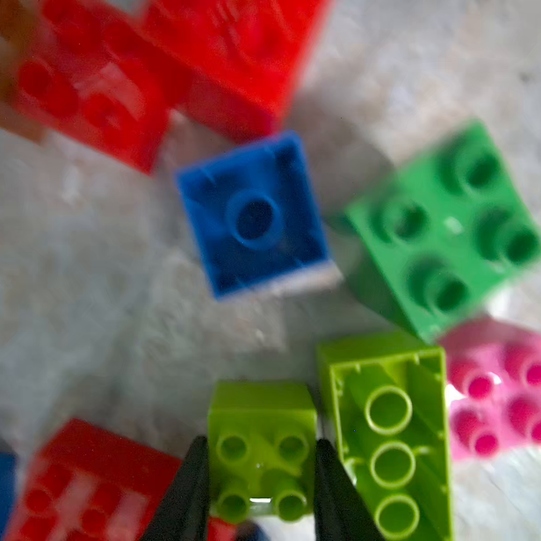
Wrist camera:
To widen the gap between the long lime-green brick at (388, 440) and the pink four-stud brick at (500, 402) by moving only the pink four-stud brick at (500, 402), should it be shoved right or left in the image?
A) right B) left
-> A
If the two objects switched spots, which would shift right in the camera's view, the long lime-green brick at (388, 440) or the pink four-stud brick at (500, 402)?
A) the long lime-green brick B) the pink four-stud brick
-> A
